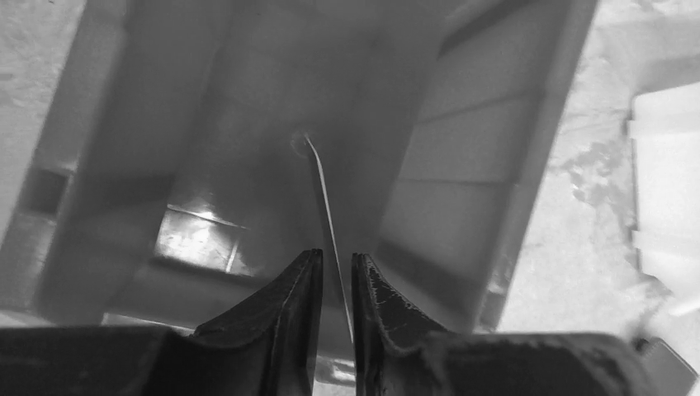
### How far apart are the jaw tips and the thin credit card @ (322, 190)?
0.079 m

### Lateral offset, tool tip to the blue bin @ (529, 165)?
Right: 0.071 m

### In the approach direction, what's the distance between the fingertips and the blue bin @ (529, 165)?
0.014 m

